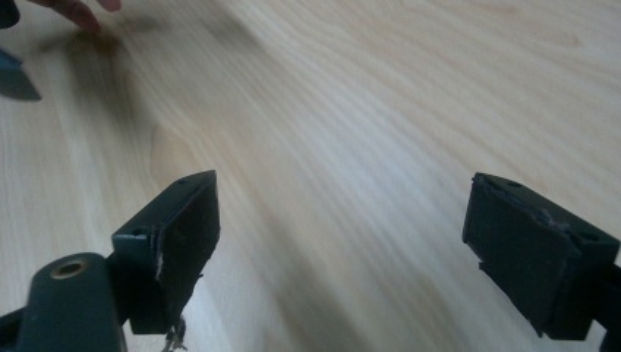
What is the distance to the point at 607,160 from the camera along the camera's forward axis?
141 millimetres

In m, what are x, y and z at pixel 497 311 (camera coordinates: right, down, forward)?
(0.068, 0.049, 0.114)

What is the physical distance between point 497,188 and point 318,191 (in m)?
0.079

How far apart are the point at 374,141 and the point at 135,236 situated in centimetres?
12.1

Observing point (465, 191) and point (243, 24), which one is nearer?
point (465, 191)

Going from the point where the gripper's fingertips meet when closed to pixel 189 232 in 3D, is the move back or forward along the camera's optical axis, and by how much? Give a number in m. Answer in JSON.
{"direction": "back", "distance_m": 0.036}

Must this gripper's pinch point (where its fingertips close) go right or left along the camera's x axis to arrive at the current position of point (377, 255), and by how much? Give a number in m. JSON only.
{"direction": "right", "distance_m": 0.018}

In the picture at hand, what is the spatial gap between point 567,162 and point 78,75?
0.930ft

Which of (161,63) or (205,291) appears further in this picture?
(161,63)

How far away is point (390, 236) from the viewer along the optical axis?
13.2 cm

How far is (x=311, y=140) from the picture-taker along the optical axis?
0.163 metres

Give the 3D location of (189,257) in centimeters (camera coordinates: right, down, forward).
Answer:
(-2.9, 2.0, 7.6)

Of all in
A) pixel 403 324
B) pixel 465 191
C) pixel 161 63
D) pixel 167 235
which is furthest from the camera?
pixel 161 63

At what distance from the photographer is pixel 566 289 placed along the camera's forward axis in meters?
0.063

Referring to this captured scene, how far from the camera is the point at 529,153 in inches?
5.78

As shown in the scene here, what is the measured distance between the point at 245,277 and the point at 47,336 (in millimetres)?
87

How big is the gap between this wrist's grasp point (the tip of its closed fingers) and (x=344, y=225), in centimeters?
2.9

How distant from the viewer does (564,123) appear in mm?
153

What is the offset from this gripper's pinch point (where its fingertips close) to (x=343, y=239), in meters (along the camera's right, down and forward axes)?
(0.005, 0.020, 0.021)

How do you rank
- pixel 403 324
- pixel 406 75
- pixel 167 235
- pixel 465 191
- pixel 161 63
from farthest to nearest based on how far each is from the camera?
pixel 161 63, pixel 406 75, pixel 465 191, pixel 403 324, pixel 167 235

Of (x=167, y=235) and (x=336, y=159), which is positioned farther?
(x=336, y=159)

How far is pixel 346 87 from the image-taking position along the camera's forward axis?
0.180 metres

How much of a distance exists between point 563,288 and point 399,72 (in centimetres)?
14.4

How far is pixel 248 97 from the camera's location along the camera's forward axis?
0.183 meters

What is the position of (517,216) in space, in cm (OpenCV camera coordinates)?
(4.8, 0.9, 7.4)

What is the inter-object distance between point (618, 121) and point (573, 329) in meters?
0.138

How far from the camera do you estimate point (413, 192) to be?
0.465 feet
